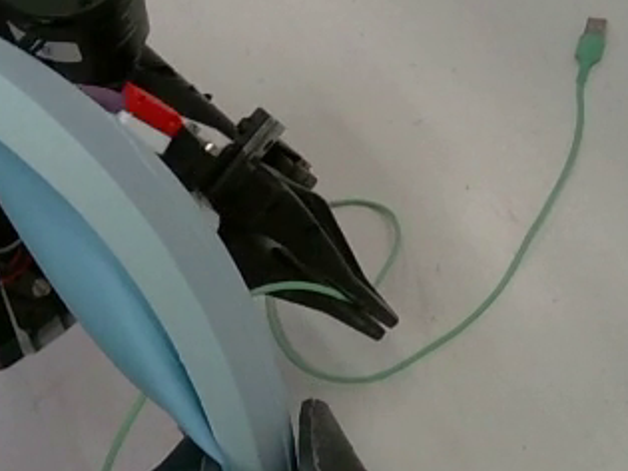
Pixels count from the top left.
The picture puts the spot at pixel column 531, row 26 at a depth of 54.1 centimetres.
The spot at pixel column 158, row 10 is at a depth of 72.1 centimetres.
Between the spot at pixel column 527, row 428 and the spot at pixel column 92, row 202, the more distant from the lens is the spot at pixel column 527, row 428.
